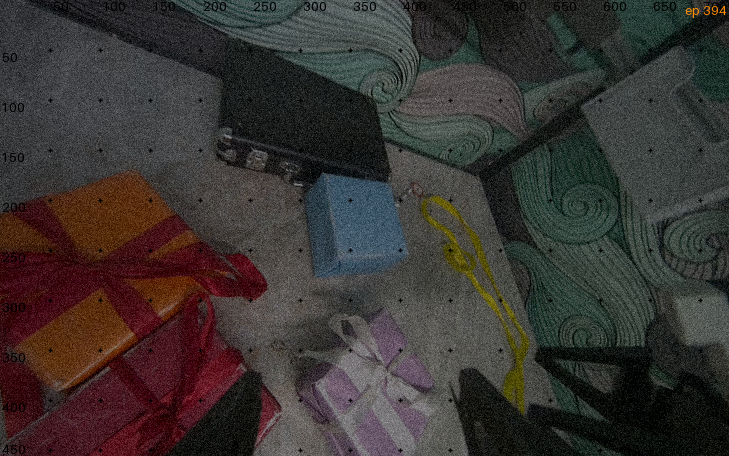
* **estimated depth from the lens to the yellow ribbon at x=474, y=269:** 63.0 centimeters.
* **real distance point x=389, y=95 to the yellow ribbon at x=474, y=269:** 43.7 centimeters.
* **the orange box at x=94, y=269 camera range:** 20.9 centimeters.
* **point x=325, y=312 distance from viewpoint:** 38.7 centimeters.
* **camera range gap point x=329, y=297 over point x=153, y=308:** 17.8 centimeters.
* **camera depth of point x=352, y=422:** 27.3 centimeters.
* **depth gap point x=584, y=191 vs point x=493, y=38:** 15.4 centimeters.
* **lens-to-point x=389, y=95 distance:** 58.1 centimeters.
